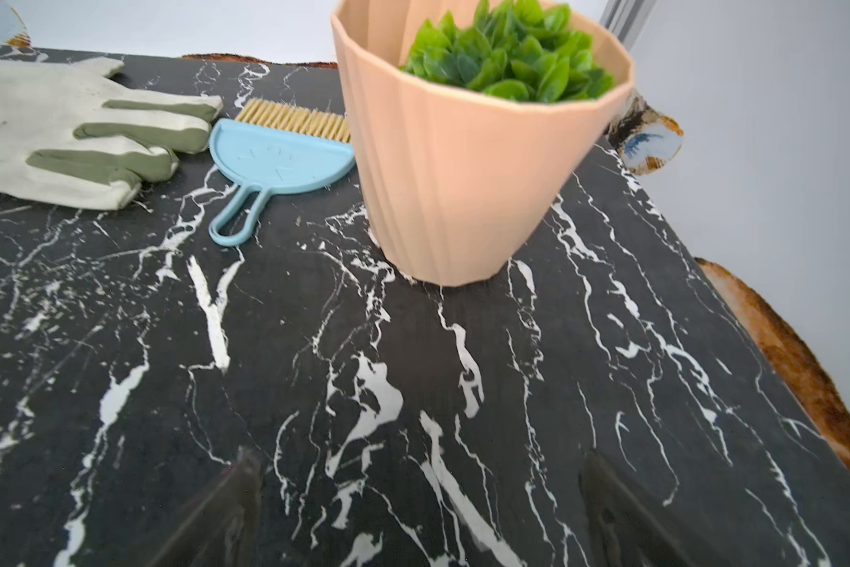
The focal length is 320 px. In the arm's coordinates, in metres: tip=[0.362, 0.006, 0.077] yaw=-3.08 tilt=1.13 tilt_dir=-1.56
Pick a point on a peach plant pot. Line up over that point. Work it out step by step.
Peach plant pot: pixel (469, 176)
Where the gripper would land: (409, 497)
Error right in the image ≈ 0.014 m
Error up in the image ≈ 0.094 m
Image right, in the arm's axes = (cos(yaw), sin(yaw)) = (cos(-3.08), sin(-3.08)) = (-0.998, -0.062)
Image up, in the arm's axes = (-sin(yaw), cos(yaw)) = (0.062, -0.998)
Move = error right × image right + error up × image up = 0.014 × (-0.998, -0.062) + 0.094 × (0.062, -0.998) = (-0.008, -0.095) m
Target = tip + move = (0.362, 0.006) + (-0.008, -0.095) = (0.354, -0.089) m
Length of the move = √((-0.008)² + (-0.095)²) = 0.095 m
Lined up to begin with (within 0.02 m)? 0.095 ≥ 0.02, so no
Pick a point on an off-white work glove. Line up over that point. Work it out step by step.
Off-white work glove: pixel (65, 135)
Where the gripper would land: (409, 497)
Error right in the image ≈ -0.273 m
Error up in the image ≈ 0.212 m
Image right, in the arm's axes = (cos(yaw), sin(yaw)) = (cos(-3.08), sin(-3.08)) = (-0.998, -0.062)
Image up, in the arm's axes = (-sin(yaw), cos(yaw)) = (0.062, -0.998)
Move = error right × image right + error up × image up = -0.273 × (-0.998, -0.062) + 0.212 × (0.062, -0.998) = (0.286, -0.195) m
Target = tip + move = (0.362, 0.006) + (0.286, -0.195) = (0.648, -0.189) m
Length of the move = √(0.286² + (-0.195)²) = 0.346 m
Lined up to begin with (within 0.02 m)? 0.346 ≥ 0.02, so no
